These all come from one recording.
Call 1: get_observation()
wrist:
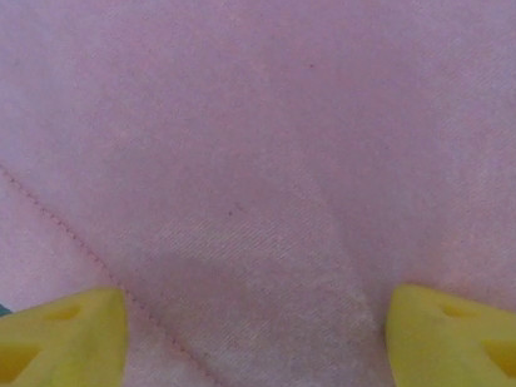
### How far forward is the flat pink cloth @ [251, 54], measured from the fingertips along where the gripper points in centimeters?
2.1 centimetres

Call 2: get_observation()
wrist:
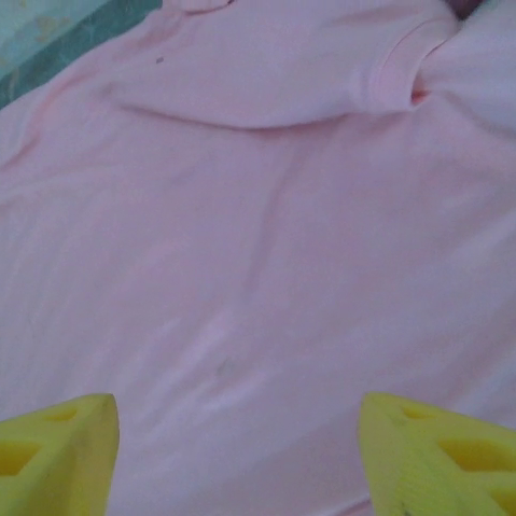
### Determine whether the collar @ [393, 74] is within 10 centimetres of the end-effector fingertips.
no

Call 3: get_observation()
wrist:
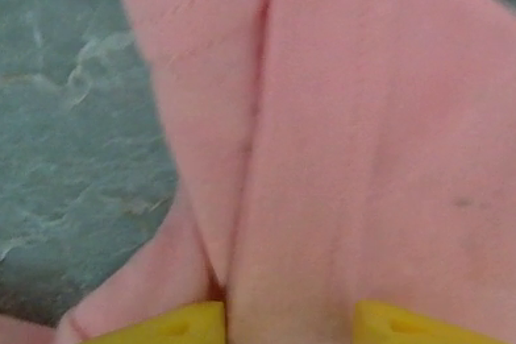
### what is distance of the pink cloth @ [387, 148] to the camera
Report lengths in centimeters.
9.2 centimetres

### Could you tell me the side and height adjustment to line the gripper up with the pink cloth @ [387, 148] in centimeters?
1.8 centimetres right, then 2.9 centimetres up

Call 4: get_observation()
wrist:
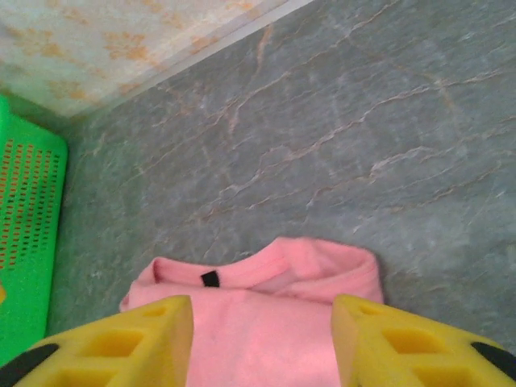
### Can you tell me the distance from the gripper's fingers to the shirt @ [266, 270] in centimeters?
14.7 centimetres

